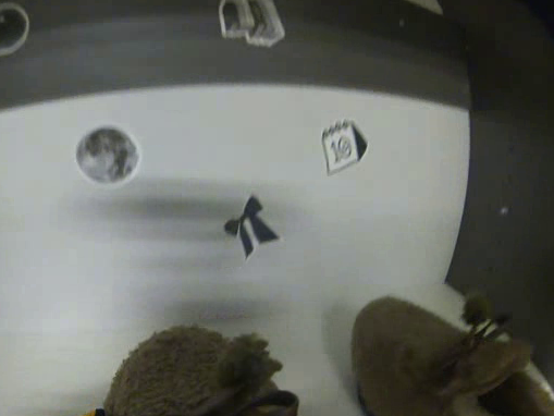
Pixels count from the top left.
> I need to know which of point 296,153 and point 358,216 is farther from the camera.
point 358,216
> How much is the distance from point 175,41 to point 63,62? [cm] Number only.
6.4
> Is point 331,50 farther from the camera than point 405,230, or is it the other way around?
point 405,230
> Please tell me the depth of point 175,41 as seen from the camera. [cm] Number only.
17.3
